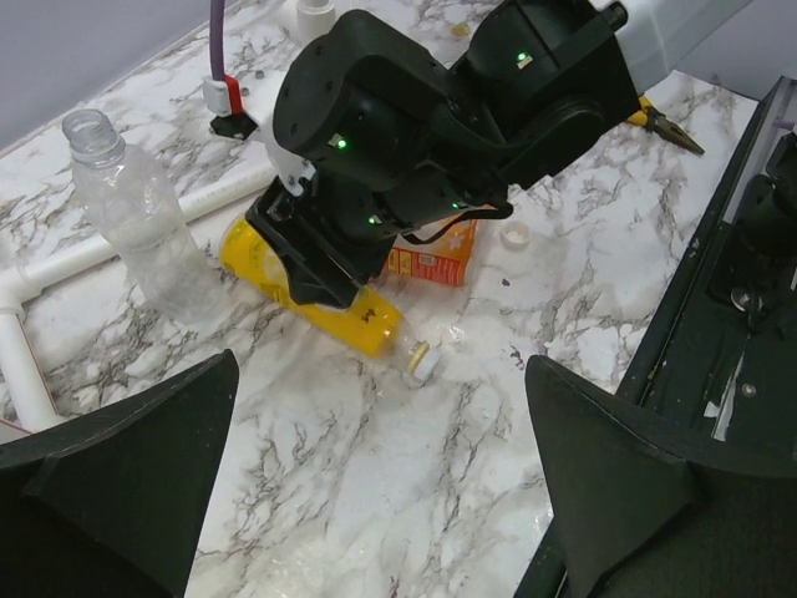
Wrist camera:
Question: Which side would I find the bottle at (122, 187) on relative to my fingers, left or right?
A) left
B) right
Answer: A)

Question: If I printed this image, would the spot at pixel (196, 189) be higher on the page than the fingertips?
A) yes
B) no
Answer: A)

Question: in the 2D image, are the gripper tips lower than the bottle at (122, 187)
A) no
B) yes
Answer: B)

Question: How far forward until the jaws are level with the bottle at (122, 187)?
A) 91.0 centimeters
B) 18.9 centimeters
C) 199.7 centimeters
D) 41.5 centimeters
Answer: B)

